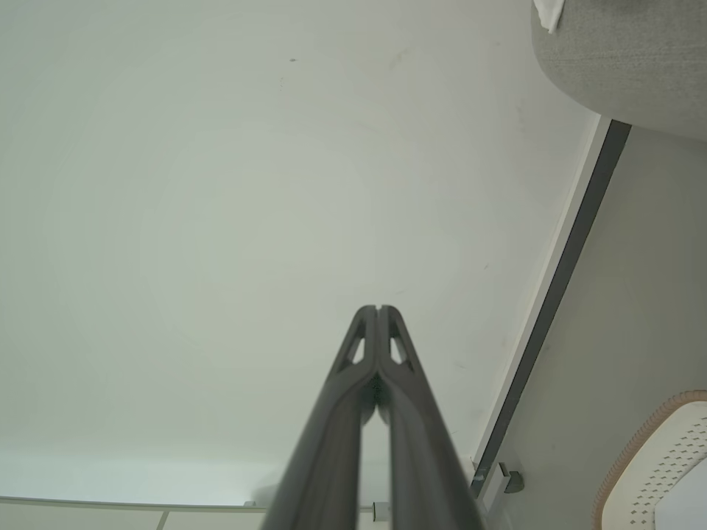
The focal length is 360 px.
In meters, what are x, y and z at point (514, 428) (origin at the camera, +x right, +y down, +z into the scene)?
(0.445, 0.454, 0.934)

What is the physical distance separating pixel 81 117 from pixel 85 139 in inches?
1.36

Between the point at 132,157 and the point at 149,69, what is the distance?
0.479ft

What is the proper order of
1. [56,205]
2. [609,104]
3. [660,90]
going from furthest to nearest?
[56,205] > [609,104] > [660,90]

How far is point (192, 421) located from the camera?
3.100 ft

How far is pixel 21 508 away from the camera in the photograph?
101.4 centimetres

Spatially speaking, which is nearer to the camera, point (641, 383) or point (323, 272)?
point (641, 383)

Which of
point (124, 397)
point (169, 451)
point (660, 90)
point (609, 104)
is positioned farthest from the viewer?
point (169, 451)

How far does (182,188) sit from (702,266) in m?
0.836

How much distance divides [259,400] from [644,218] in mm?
913

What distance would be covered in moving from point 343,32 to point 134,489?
52.50 inches

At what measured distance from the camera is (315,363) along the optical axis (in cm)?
86.1

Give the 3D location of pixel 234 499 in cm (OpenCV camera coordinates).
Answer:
(-38.3, 74.9, 111.6)

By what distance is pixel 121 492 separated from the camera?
108.5cm

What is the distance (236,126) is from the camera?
627mm

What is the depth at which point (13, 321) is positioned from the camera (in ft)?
2.617

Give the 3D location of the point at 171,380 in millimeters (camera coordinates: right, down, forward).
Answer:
(-437, 278, 880)

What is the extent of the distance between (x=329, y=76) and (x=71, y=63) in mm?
394

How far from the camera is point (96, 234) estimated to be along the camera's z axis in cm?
71.2

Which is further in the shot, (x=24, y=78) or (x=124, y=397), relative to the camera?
(x=124, y=397)

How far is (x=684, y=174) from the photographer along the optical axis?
0.500 meters

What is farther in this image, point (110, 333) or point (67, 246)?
point (110, 333)

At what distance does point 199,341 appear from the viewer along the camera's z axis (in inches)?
32.57
